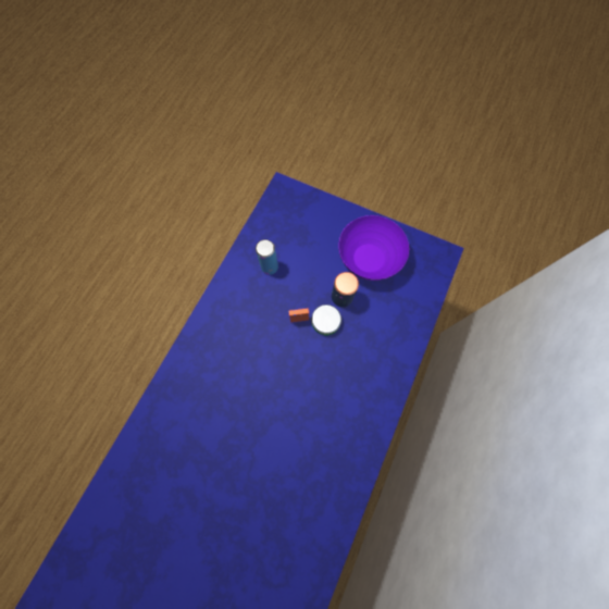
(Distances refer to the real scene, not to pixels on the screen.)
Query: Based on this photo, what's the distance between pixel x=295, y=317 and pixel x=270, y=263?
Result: Roughly 17.0 centimeters
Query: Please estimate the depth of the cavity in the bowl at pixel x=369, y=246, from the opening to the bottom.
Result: Roughly 8.0 centimeters
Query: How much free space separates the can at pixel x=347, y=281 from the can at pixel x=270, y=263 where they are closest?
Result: Roughly 18.3 centimeters
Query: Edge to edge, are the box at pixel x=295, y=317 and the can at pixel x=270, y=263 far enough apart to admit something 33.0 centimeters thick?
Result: No
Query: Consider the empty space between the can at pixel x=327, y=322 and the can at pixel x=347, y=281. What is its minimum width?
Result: Roughly 1.6 centimeters
